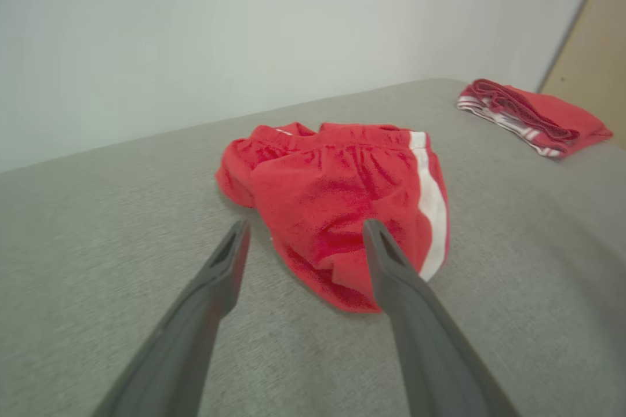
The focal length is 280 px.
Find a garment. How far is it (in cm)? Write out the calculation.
Pixel: (333, 177)
Edge pixels: (261, 216), (447, 219)
Apparent size = √((447 - 261)² + (219 - 216)²) = 186 px
Real size ≈ 13.8 cm
Depth = focal length · real size / apparent size = 280 · 13.8 / 186 = 20.8 cm
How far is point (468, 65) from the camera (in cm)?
85.1
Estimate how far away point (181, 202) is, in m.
0.263
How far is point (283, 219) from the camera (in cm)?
20.0
